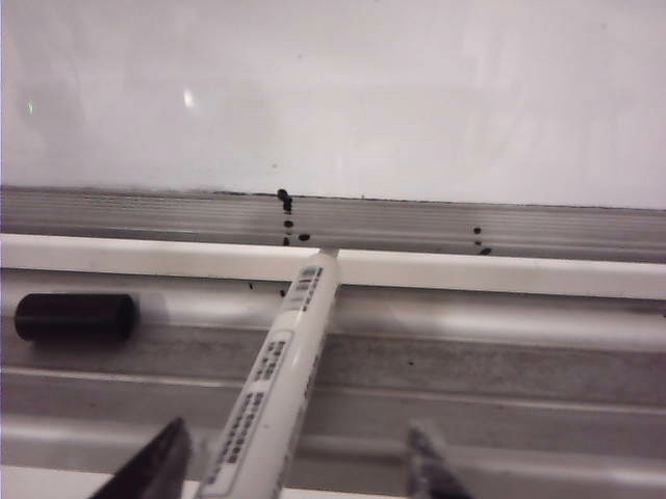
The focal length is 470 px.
Would the part of the whiteboard tray near 500,353 be in the half of this photo touching the neighbouring image if the neighbour went on the left? Answer: no
With the picture turned half a revolution, where would the black cap near 76,316 lie relative to the gripper, right or left? Answer: right
